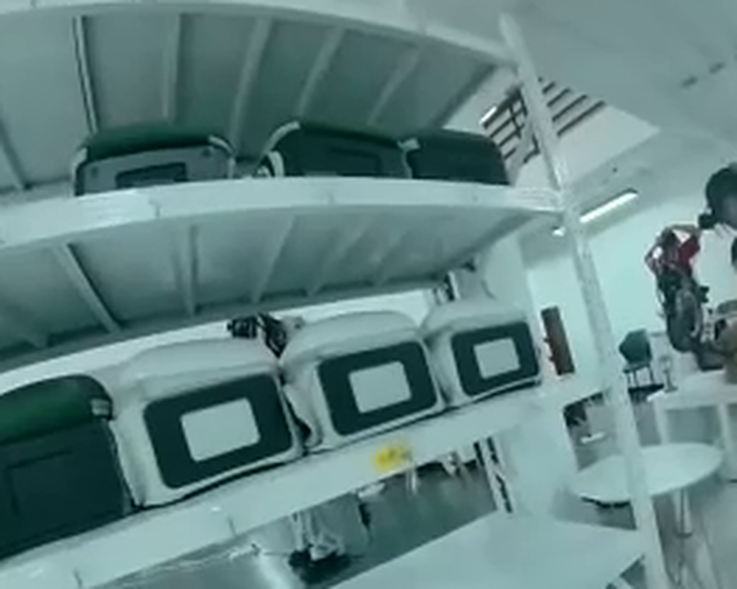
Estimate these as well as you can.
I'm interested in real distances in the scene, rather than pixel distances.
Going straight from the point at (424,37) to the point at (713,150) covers 4.06 metres.
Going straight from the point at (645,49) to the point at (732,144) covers 1.82 metres.
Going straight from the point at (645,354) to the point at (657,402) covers 2.56 metres.
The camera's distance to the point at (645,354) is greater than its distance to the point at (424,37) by 2.77 metres.
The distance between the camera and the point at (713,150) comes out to 3.28 metres.
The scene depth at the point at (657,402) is 1.61 metres.
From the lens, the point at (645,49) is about 2.37 metres away.
